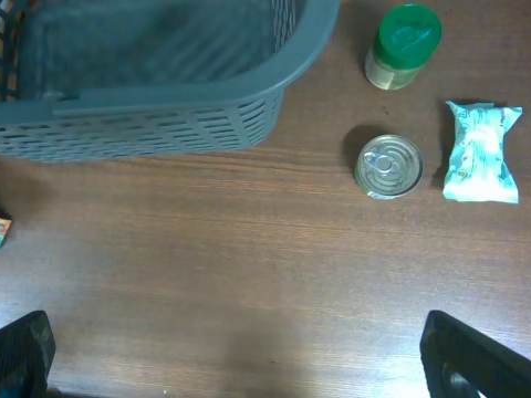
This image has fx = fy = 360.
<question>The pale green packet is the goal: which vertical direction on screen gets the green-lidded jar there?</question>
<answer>down</answer>
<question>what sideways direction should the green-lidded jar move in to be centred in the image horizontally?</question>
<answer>left</answer>
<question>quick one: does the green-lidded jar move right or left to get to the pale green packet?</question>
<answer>right</answer>
